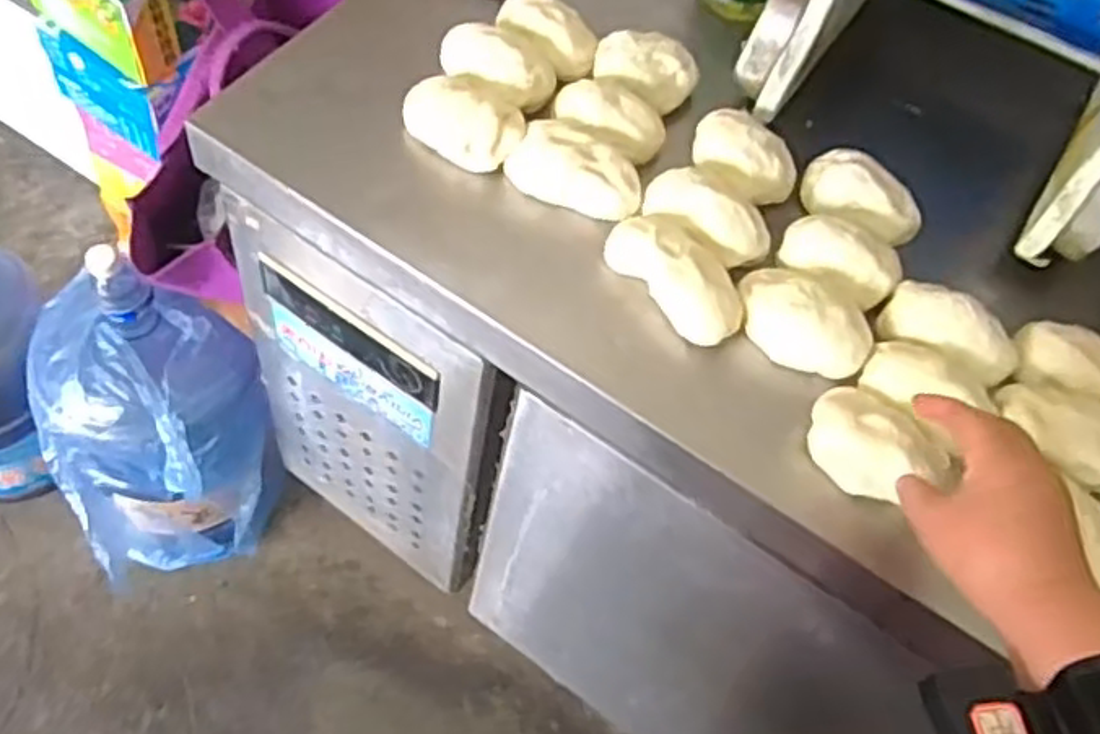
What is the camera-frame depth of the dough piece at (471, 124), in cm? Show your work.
Edge pixels: (412, 86), (509, 154)
Actual size across the view ≈ 9.1 cm
Size in the image = sqrt((509 - 412)^2 + (154 - 86)^2) = 118 px
Focal length ≈ 950 px
Depth = focal length * actual size / size in the image = 950 * 9.1 / 118 = 73.3 cm
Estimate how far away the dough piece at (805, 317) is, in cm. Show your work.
Edge pixels: (738, 284), (871, 350)
Actual size across the view ≈ 10.1 cm
Size in the image = sqrt((871 - 738)^2 + (350 - 284)^2) = 148 px
Depth = focal length * actual size / size in the image = 950 * 10.1 / 148 = 64.8 cm
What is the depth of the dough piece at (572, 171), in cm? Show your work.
Edge pixels: (513, 147), (641, 202)
Actual size across the view ≈ 10.3 cm
Size in the image = sqrt((641 - 513)^2 + (202 - 147)^2) = 139 px
Depth = focal length * actual size / size in the image = 950 * 10.3 / 139 = 70.4 cm
